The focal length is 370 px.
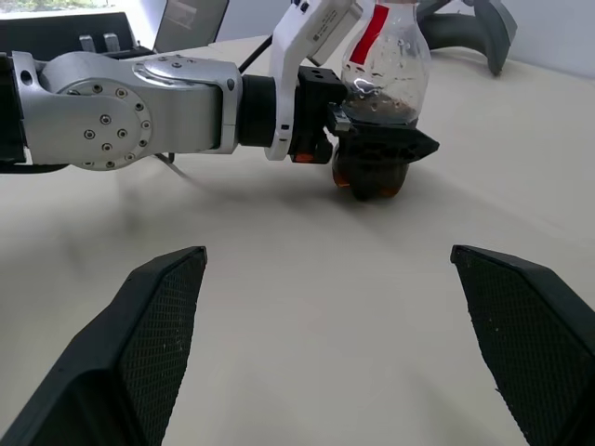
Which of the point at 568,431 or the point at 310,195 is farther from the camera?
the point at 310,195

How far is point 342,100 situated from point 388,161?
54mm

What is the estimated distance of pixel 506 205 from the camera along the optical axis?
0.307 meters

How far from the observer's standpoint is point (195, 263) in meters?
0.094

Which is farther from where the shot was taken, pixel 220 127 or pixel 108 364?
pixel 220 127

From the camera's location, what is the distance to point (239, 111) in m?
0.247

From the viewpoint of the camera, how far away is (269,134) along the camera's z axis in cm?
25.6

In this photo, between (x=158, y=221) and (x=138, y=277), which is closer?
(x=138, y=277)

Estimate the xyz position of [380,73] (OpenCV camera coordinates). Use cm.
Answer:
(5.5, -9.7, 23.6)

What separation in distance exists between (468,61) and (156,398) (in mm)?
698

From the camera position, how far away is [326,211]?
0.295m

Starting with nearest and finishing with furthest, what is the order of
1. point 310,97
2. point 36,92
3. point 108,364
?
point 108,364 < point 36,92 < point 310,97

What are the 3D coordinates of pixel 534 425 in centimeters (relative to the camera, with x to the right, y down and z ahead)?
(4.5, 3.8, 7.0)

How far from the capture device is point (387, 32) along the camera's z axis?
0.228 metres

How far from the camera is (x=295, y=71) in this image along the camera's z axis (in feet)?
0.768

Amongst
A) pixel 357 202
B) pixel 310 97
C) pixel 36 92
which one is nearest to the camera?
pixel 36 92

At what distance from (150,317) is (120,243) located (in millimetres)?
221

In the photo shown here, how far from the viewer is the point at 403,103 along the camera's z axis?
0.246 m

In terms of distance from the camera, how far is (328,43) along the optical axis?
238 millimetres

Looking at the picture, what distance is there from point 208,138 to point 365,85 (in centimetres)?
11.0

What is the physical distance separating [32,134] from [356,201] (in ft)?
0.736

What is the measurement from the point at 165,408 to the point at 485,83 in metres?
0.609

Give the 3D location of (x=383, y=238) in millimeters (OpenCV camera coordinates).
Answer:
(66, 11, 274)
